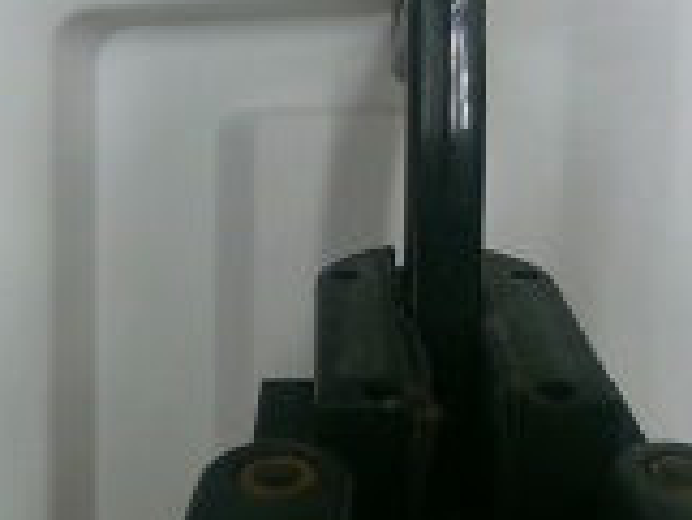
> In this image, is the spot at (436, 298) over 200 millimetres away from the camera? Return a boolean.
false
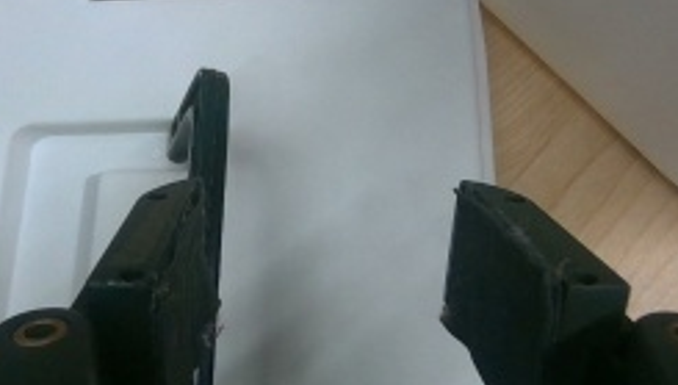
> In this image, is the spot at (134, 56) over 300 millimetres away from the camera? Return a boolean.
false
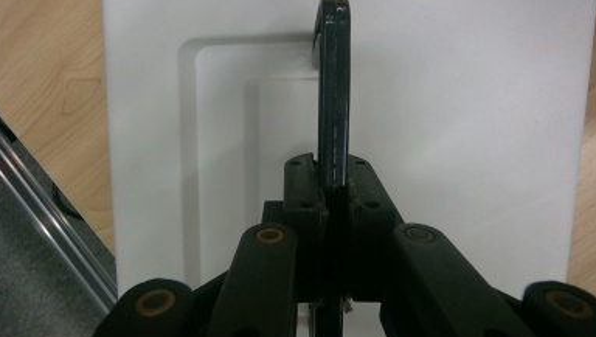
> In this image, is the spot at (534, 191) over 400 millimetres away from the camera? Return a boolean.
false
